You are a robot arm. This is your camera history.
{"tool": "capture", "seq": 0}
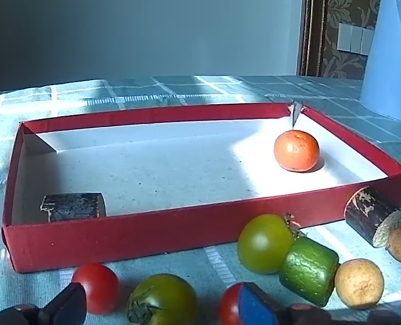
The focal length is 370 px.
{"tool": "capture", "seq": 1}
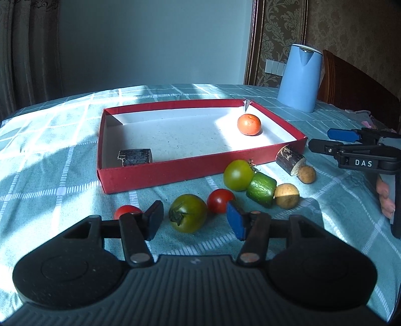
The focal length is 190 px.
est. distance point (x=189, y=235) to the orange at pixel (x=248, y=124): 9 in.
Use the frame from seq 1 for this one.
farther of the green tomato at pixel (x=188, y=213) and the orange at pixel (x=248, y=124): The orange.
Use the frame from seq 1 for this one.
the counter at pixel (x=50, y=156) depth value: 9 in.
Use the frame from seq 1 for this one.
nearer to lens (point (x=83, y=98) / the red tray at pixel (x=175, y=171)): The red tray at pixel (x=175, y=171).
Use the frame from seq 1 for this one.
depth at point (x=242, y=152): 9 in.
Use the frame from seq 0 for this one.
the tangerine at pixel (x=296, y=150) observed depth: 13 in.
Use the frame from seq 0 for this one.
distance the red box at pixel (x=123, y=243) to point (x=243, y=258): 3 in.
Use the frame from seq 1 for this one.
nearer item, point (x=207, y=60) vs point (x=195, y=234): Point (x=195, y=234).
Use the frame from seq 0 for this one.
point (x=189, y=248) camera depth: 9 in.
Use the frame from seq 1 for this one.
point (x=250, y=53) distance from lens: 37 in.
